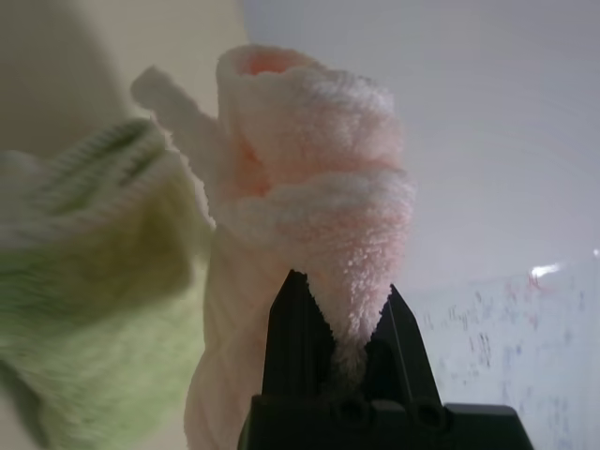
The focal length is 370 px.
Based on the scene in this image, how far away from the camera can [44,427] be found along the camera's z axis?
0.510ft

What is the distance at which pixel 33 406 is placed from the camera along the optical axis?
154mm
